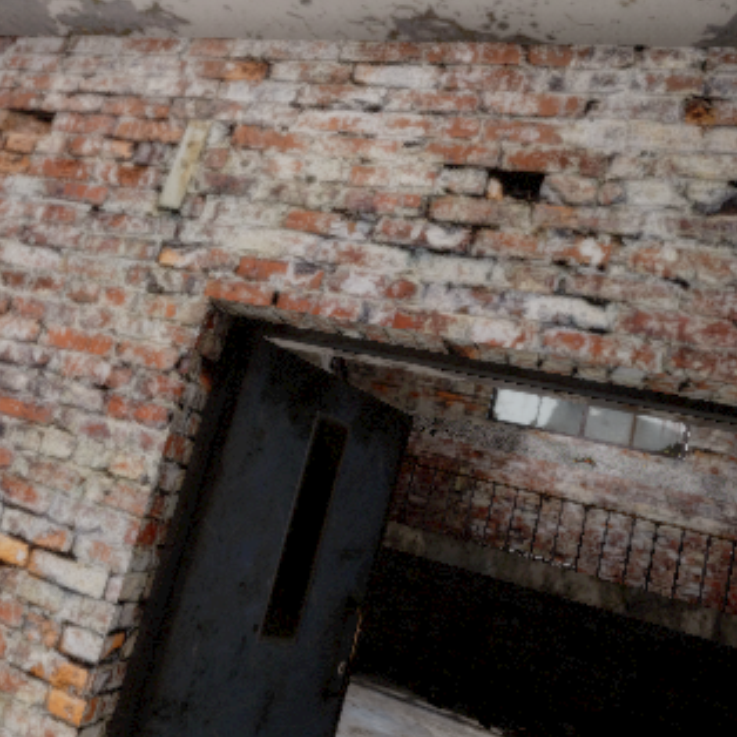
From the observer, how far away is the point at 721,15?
7.24 ft

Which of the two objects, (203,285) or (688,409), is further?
(203,285)

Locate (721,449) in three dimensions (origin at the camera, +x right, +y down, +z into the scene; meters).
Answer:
(4.53, 1.05, 10.53)

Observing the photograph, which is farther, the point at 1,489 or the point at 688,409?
the point at 1,489

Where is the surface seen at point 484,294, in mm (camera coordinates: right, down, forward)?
(327, -220, 2285)

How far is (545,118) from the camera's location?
2390 mm

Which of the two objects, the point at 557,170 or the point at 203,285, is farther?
the point at 203,285

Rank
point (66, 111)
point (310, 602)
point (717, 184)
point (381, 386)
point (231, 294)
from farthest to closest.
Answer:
1. point (381, 386)
2. point (310, 602)
3. point (66, 111)
4. point (231, 294)
5. point (717, 184)

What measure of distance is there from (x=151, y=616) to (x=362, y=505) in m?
1.18

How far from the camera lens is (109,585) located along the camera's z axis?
2.30 m

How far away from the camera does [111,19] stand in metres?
2.79

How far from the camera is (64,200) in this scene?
274cm

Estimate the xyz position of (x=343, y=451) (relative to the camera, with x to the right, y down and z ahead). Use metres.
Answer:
(-0.13, 0.36, 3.24)

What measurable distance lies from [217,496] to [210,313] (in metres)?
0.66

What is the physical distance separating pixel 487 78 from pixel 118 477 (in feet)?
5.78

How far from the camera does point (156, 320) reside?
2513 mm

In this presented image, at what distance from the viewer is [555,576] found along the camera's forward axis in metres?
9.03

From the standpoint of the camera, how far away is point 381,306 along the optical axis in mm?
2346

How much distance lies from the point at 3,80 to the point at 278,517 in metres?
2.15

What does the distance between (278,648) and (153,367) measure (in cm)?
129

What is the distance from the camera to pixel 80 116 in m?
2.83

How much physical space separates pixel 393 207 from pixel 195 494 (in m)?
1.19

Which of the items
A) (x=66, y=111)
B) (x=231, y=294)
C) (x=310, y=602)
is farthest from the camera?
(x=310, y=602)
